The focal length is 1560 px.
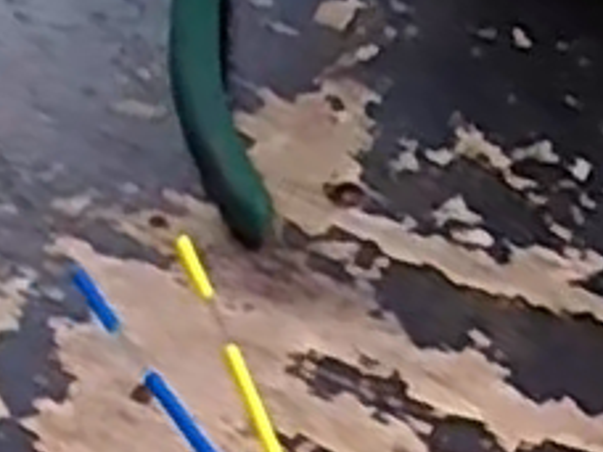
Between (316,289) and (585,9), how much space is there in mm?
107

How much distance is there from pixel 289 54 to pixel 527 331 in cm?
9.8

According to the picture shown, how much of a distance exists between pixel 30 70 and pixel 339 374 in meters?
0.115

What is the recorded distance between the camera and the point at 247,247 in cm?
36.0

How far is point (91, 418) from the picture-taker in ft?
1.121

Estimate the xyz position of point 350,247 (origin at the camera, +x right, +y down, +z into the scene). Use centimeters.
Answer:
(1.1, 0.5, 35.9)

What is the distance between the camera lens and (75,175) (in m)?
0.377

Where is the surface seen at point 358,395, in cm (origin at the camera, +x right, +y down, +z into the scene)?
(1.2, 3.7, 33.8)

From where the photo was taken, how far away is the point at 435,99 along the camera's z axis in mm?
382

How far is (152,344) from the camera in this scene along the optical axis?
13.73 inches

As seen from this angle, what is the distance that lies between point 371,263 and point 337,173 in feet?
0.086

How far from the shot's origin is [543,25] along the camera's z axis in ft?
1.295

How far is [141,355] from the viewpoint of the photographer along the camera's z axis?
1.142ft

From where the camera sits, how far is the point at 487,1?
0.399 meters

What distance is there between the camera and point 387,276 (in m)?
0.354

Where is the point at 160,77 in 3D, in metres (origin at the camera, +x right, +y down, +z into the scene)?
(-0.034, -0.036, 0.388)
